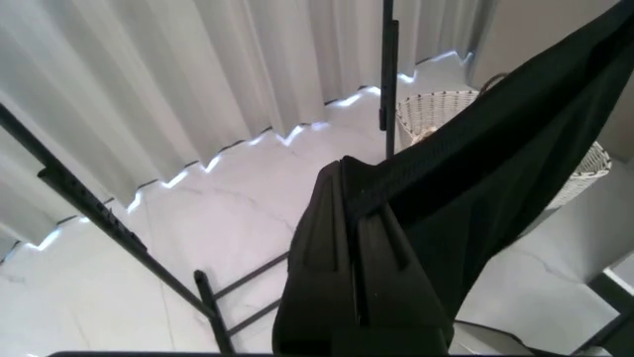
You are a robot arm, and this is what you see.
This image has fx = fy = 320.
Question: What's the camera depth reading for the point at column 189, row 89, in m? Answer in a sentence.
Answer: The picture puts the point at column 189, row 89 at a depth of 1.26 meters.

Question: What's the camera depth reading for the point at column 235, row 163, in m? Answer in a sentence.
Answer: The picture puts the point at column 235, row 163 at a depth of 1.52 meters.

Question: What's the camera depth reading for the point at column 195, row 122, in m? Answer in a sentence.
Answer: The picture puts the point at column 195, row 122 at a depth of 1.37 meters.

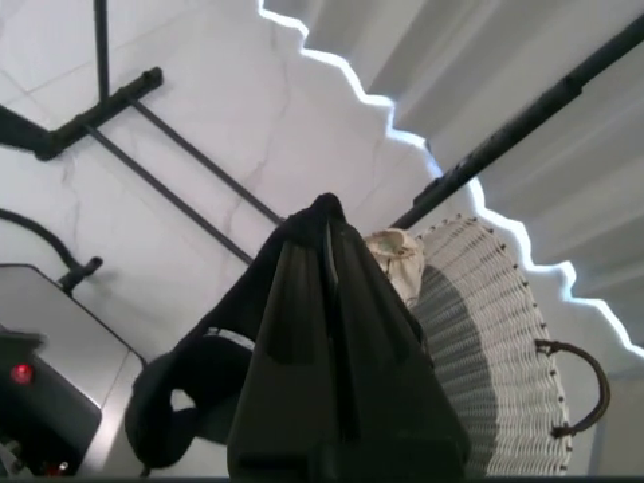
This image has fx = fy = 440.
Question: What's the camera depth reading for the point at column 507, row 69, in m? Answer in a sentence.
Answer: The picture puts the point at column 507, row 69 at a depth of 0.99 meters.

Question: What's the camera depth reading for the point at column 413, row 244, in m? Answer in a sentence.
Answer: The picture puts the point at column 413, row 244 at a depth of 0.57 meters.

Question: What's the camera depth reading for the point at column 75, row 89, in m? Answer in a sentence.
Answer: The picture puts the point at column 75, row 89 at a depth of 1.05 meters.

